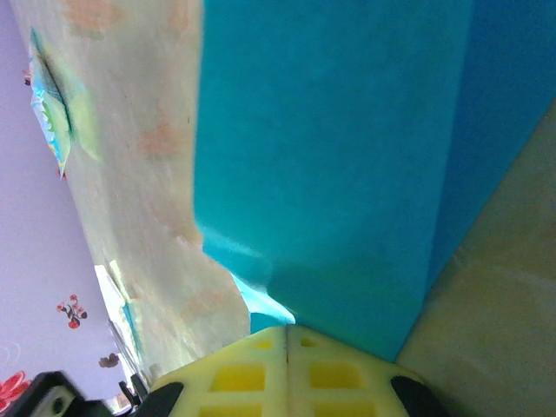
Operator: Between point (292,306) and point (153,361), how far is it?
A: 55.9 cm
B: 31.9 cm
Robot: B
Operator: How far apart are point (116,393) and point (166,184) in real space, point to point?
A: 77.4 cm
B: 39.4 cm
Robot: A
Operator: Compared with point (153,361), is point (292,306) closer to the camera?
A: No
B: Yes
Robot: B
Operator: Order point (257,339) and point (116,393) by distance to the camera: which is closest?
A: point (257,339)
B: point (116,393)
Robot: A
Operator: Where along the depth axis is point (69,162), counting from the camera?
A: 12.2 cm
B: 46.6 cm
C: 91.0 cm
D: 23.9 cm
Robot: B
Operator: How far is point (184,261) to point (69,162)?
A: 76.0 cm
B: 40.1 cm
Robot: B
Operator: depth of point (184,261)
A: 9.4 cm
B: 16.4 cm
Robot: B
